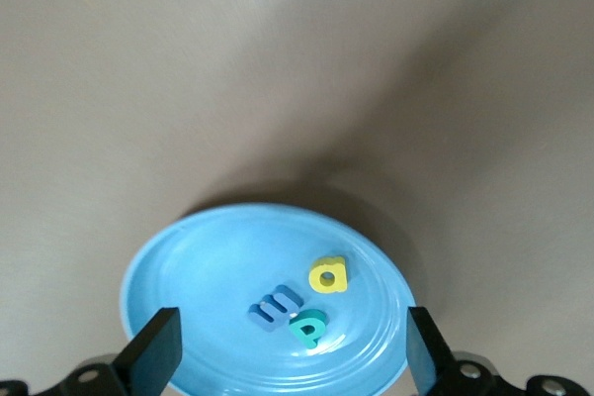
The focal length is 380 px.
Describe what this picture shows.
A light blue plate holding a yellow, a blue and a green letter shape sits on a plain greyish-beige surface, with two dark gripper fingers on either side of it.

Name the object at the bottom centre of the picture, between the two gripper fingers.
It is a round, light blue plate.

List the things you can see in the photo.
Blue plate, three foam-like letters, gripper fingers, plain surface

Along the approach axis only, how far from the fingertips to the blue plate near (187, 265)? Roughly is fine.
93 mm

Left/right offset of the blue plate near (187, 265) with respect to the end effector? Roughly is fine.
Left 79 mm

